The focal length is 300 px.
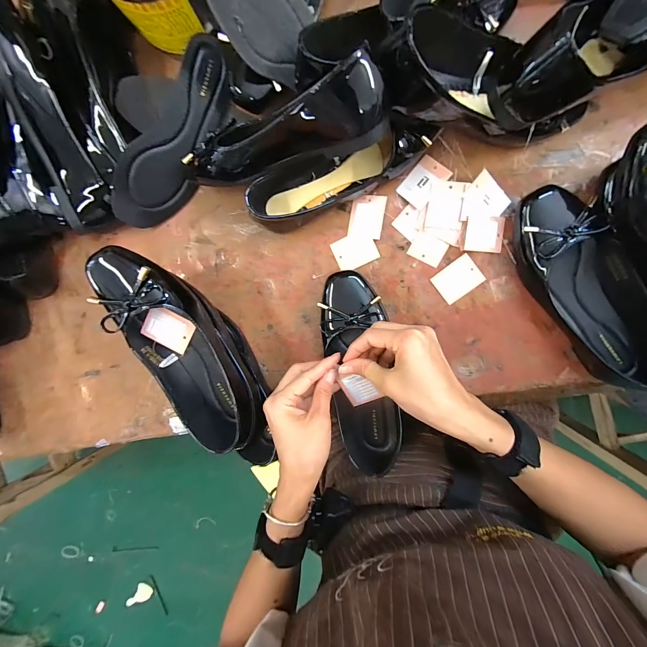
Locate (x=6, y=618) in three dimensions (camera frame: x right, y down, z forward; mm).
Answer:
(-1538, 1431, 1461)

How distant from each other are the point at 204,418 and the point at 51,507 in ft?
5.378

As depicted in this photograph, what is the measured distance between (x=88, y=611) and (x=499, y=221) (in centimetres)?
214.0

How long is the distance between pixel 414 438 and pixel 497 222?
10.85 inches

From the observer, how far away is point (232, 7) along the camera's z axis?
26.6cm

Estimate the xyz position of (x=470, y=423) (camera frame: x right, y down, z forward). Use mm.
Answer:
(125, 86, 257)

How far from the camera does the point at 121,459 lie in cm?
135.3

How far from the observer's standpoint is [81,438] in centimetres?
44.3

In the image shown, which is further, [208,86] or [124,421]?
[124,421]

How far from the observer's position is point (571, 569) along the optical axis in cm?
20.7

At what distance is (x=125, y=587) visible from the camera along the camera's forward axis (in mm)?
1366

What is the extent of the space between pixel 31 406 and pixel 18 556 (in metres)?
1.744

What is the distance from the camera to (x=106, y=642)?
1370 millimetres

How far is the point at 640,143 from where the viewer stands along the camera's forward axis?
0.258m

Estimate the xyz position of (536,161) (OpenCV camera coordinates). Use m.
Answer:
(0.237, -0.180, 0.335)

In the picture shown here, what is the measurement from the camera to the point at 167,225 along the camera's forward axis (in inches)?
15.60

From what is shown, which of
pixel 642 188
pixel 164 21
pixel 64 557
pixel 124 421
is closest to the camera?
pixel 642 188

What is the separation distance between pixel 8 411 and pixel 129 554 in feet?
4.450

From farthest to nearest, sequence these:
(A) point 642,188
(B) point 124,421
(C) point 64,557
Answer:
1. (C) point 64,557
2. (B) point 124,421
3. (A) point 642,188

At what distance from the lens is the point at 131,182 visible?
1.157 feet

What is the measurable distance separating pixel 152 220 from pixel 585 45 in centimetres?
50.5

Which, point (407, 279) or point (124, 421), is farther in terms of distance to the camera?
point (124, 421)

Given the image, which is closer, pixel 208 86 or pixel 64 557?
pixel 208 86
